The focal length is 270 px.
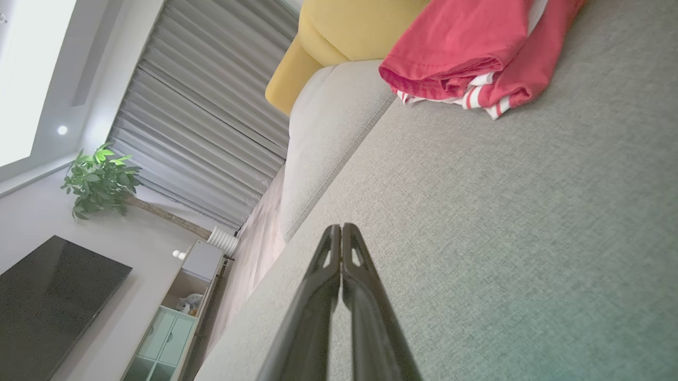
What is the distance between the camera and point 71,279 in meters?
2.068

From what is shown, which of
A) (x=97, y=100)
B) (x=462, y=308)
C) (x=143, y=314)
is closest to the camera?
(x=462, y=308)

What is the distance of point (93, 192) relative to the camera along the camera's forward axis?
107.05 inches

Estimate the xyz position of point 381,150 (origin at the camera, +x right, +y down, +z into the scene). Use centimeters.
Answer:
(5.2, -4.9, 33.7)

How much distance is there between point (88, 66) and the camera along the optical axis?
2.852 metres

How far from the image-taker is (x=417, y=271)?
18.3cm

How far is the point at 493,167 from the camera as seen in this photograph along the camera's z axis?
0.179 m

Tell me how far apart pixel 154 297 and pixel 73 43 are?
100.52 inches

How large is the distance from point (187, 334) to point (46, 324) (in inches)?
37.21

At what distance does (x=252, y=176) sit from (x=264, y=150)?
16.85 inches

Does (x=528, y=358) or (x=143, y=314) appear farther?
(x=143, y=314)

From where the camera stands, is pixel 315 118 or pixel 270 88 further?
pixel 270 88

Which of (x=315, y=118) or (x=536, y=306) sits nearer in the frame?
(x=536, y=306)

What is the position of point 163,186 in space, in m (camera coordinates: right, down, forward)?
(-2.470, -0.053, 3.758)

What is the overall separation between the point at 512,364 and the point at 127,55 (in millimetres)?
4186

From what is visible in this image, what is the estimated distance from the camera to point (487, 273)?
0.146 metres

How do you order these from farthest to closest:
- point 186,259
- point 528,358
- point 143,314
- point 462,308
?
point 186,259 → point 143,314 → point 462,308 → point 528,358

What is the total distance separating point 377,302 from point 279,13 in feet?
12.436

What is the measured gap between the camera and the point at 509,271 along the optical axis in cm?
13.8

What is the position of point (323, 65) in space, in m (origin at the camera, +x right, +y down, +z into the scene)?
(-0.138, -1.086, 2.423)

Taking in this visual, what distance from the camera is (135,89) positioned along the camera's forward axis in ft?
10.706

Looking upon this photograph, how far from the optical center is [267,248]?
213.2 cm

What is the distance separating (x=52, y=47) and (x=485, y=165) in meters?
3.579
